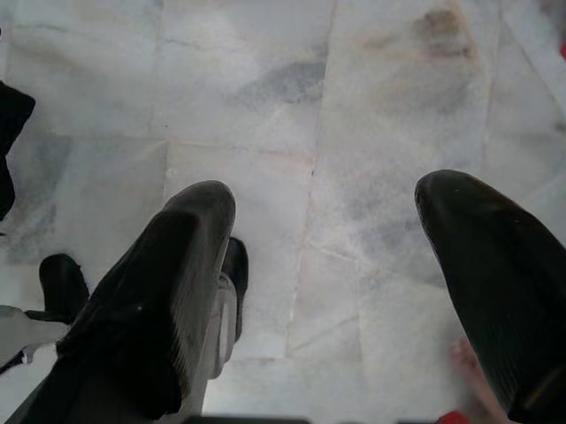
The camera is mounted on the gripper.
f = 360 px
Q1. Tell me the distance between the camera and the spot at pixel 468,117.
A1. About 69.4 cm

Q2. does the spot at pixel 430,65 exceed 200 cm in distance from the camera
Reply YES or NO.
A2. NO

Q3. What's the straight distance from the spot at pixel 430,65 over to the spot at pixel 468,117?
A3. About 12.4 cm

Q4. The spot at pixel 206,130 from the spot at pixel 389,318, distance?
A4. About 48.1 cm

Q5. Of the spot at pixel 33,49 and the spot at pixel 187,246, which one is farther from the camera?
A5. The spot at pixel 33,49

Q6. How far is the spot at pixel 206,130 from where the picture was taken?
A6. About 65.8 cm

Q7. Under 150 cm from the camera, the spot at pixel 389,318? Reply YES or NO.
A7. YES

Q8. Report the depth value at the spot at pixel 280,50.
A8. About 66.1 cm

